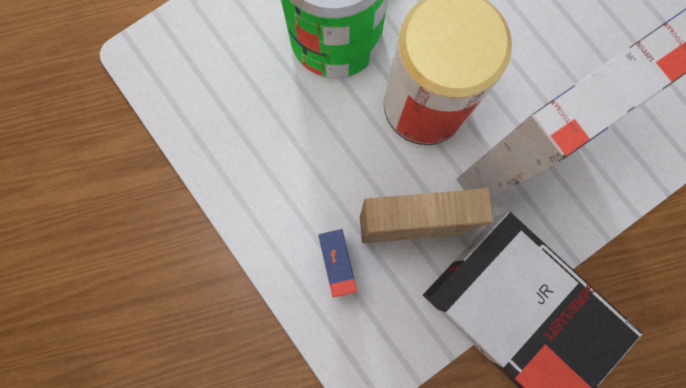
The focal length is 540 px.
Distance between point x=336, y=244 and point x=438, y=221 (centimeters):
7.2
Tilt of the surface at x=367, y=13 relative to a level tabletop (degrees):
90
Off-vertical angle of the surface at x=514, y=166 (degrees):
0
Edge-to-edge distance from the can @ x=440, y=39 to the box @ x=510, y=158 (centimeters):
2.9
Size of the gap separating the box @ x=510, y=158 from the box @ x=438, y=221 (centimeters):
1.4
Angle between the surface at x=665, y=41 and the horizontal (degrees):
0
